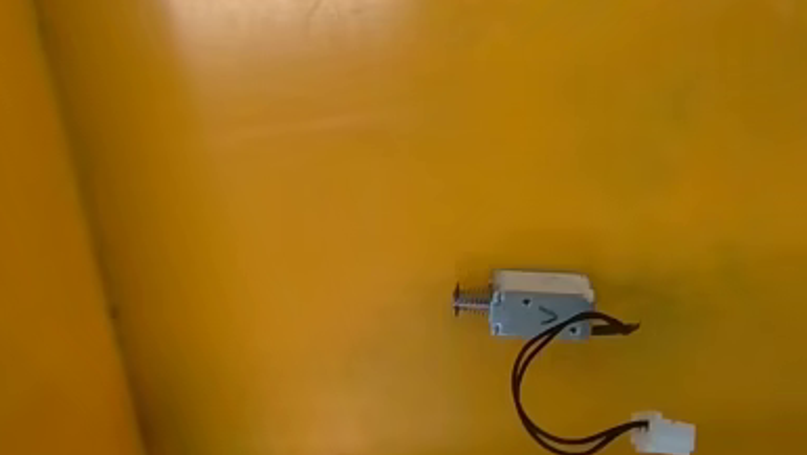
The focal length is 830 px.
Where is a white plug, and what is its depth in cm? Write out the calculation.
Pixel: (659, 432)
Edge pixels: (634, 429), (694, 439)
Size in pixels = √((694 - 634)² + (439 - 429)²) = 61 px
Actual size ≈ 1.4 cm
Distance from the camera = focal length · actual size / size in pixels = 830 · 1.4 / 61 = 19.0 cm
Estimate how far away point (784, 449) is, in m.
0.183
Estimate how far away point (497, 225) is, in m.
0.175
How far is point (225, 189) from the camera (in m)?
0.176
